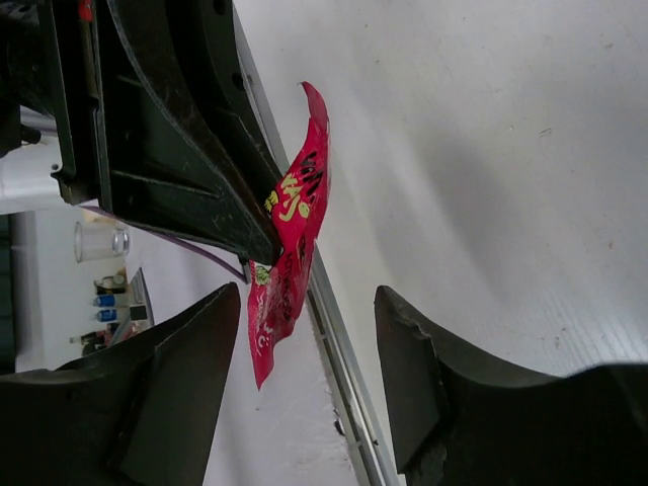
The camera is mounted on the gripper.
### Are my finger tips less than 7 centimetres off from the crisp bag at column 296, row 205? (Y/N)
Y

